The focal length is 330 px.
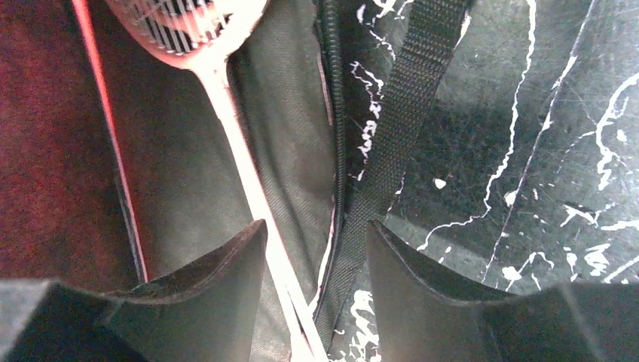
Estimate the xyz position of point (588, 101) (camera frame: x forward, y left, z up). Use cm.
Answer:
(9.8, -8.2, 2.5)

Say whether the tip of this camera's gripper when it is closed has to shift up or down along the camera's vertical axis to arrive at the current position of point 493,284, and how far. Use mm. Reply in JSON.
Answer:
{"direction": "down", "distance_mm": 25}

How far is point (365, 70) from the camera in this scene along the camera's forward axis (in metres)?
0.135

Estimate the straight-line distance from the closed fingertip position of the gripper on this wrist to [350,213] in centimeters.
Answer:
3.3

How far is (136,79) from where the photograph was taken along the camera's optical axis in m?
0.198

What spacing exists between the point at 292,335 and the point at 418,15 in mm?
219

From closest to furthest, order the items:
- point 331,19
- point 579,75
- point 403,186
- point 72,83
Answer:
1. point 579,75
2. point 331,19
3. point 403,186
4. point 72,83

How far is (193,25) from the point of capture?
0.151 m

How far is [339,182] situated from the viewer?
158mm

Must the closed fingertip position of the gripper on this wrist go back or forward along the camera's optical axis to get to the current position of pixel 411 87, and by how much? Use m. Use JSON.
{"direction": "back", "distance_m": 0.022}

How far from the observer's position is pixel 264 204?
18.1 cm

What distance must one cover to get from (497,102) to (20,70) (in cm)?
22.5

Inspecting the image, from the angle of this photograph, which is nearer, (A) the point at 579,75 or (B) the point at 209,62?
(A) the point at 579,75

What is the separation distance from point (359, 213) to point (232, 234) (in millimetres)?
100

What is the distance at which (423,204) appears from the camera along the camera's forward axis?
0.147 m

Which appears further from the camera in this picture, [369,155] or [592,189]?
[369,155]

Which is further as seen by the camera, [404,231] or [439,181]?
[404,231]

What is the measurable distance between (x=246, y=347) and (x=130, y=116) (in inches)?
7.04

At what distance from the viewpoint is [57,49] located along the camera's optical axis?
0.182m

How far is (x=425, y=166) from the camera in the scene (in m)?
0.138

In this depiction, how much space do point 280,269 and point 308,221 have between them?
47 mm

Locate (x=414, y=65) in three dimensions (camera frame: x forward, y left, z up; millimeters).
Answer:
(123, -36, 45)

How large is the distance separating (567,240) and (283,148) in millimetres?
122

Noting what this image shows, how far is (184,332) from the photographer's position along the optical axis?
0.188 feet

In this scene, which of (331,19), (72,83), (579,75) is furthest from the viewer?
(72,83)

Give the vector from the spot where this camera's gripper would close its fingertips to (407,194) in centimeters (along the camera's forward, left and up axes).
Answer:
(0.1, -4.2, 1.5)

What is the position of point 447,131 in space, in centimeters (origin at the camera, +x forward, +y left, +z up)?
(12.7, -5.0, 2.1)
